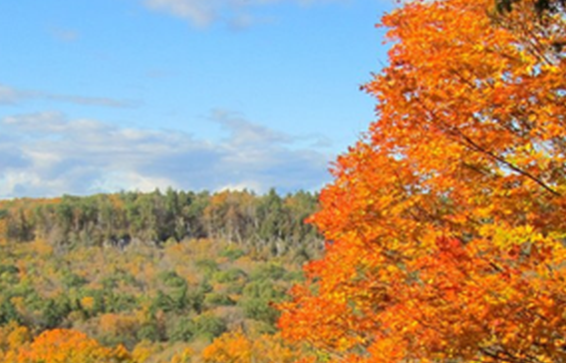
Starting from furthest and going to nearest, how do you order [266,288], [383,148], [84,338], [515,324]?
[266,288] → [84,338] → [383,148] → [515,324]

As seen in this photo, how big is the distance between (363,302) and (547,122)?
2.64 meters

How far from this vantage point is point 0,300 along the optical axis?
169ft

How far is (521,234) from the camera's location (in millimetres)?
6786

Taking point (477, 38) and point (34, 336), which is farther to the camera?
point (34, 336)

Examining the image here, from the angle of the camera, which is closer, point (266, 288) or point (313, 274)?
point (313, 274)

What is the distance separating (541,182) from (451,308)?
129cm

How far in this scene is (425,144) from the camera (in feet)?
24.1

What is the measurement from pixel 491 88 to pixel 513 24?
21.8 inches

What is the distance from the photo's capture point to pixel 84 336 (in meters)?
44.7

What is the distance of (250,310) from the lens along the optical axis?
51.6 meters

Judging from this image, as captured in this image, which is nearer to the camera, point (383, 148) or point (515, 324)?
point (515, 324)

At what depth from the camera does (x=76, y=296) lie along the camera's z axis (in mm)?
57426

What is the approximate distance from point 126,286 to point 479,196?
199 feet

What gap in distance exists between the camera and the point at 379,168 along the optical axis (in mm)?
7893

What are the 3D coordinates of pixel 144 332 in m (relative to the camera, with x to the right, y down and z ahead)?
(-8.92, 9.70, 51.96)

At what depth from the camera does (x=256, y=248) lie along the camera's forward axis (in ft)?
243

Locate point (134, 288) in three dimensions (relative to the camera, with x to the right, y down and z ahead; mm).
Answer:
(-12185, 8774, 66381)

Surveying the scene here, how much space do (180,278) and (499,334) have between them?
6308cm

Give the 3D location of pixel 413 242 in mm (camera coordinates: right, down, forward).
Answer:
(1252, 592, 7915)

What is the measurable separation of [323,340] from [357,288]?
0.85 meters

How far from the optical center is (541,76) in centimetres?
678

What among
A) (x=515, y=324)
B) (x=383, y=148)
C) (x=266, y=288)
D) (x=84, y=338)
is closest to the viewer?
(x=515, y=324)
